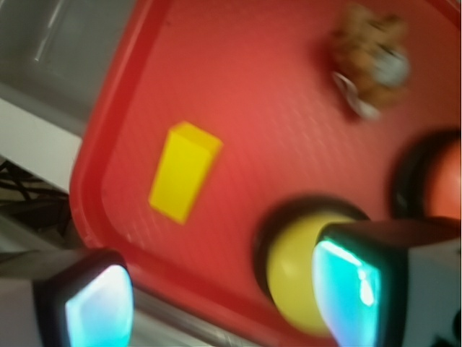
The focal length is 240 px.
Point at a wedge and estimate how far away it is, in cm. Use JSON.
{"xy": [184, 170], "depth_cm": 15.3}
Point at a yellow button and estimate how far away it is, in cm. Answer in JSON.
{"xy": [299, 278], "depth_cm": 13.1}
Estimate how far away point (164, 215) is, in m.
0.171
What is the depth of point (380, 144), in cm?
15.2
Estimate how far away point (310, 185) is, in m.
0.158
